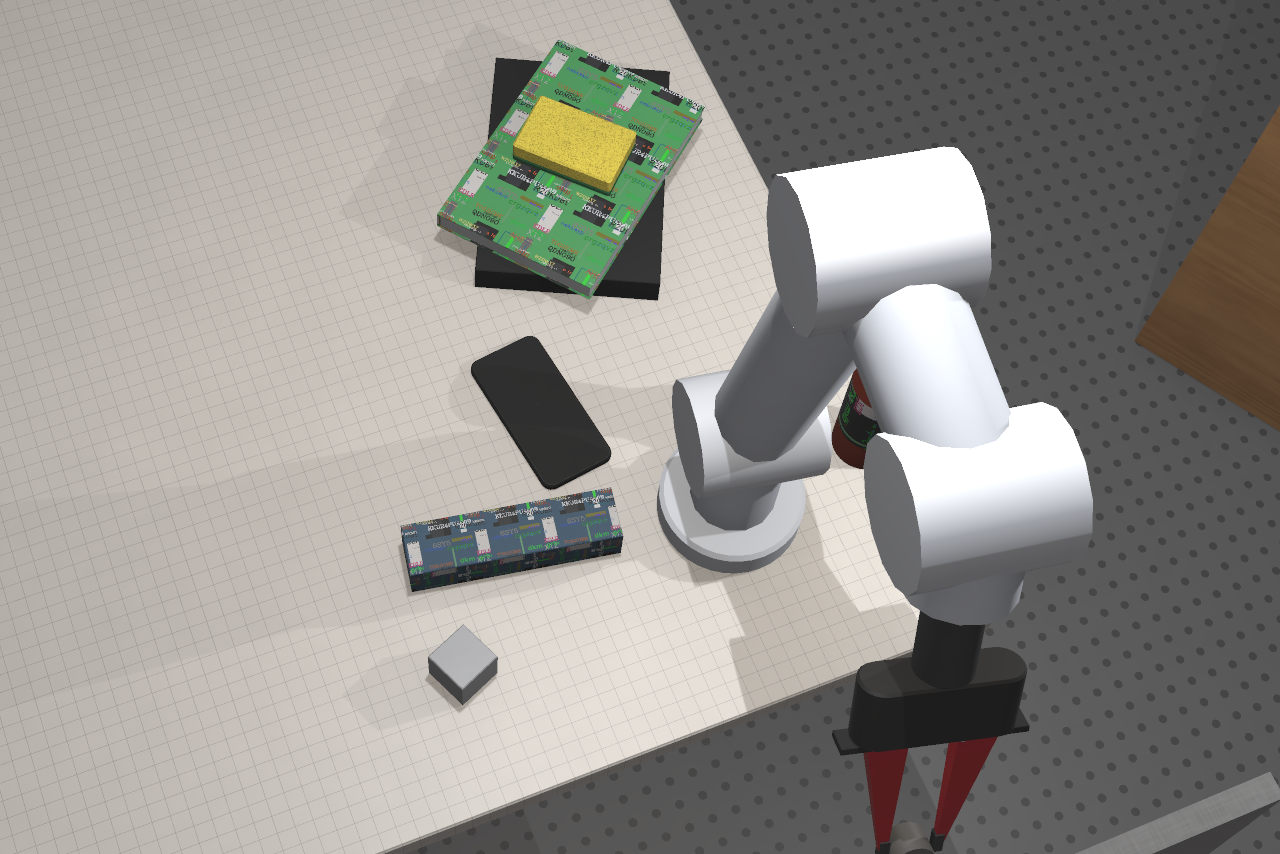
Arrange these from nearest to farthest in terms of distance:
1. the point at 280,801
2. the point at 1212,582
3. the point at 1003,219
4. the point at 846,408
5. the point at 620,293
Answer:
the point at 280,801, the point at 846,408, the point at 620,293, the point at 1212,582, the point at 1003,219

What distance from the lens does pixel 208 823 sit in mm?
1560

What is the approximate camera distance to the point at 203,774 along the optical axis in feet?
5.180

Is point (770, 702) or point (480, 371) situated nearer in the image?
point (770, 702)

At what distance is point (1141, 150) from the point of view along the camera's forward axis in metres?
2.829

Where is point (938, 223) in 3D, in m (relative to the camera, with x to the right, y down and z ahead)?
(0.177, -0.121, 1.116)

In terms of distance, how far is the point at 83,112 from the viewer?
73.72 inches

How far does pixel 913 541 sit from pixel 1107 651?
4.666ft

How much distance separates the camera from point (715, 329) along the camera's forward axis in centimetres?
181.1

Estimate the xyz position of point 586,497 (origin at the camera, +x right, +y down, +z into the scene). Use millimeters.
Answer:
(-48, 63, 1677)

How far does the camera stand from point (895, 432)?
1147mm

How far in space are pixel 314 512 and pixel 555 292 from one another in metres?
0.319

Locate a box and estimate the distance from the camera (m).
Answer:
(511, 539), 1.654 m

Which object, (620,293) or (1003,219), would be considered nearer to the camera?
(620,293)

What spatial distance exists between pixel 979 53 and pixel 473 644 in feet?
5.362

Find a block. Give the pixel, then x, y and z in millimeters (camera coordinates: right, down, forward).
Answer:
(463,664), at (-149, 201, 1595)

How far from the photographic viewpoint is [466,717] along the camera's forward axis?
5.307 ft

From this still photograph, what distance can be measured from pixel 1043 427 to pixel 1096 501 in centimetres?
146.7

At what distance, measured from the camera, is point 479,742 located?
1.608 meters
